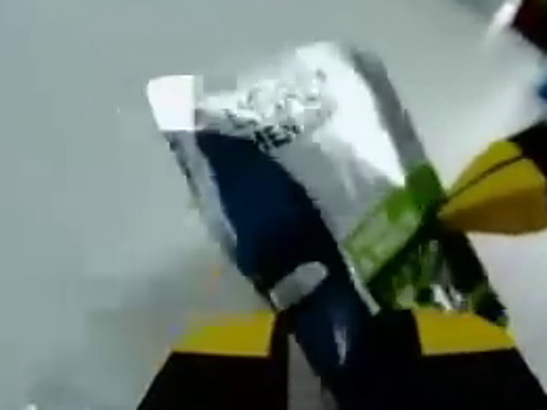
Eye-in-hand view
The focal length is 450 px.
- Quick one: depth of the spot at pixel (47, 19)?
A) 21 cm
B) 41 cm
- A) 21 cm
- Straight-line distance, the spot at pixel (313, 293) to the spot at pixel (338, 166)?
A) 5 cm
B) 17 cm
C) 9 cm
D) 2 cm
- A) 5 cm
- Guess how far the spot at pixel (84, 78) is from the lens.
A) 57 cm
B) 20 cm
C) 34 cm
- B) 20 cm
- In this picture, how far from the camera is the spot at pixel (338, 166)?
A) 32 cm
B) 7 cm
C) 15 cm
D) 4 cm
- C) 15 cm
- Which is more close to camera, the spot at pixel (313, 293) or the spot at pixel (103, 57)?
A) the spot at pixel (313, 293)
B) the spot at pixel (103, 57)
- A) the spot at pixel (313, 293)
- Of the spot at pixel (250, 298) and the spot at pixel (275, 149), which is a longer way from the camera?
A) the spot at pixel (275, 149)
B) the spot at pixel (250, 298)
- B) the spot at pixel (250, 298)
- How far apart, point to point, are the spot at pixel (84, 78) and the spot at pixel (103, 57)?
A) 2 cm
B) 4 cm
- A) 2 cm
